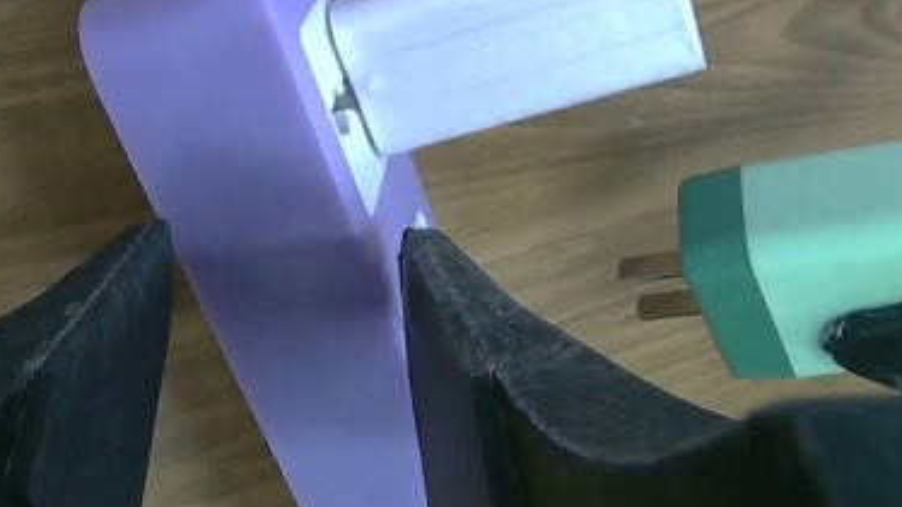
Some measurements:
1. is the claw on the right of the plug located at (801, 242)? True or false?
False
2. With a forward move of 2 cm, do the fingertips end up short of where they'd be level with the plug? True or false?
False
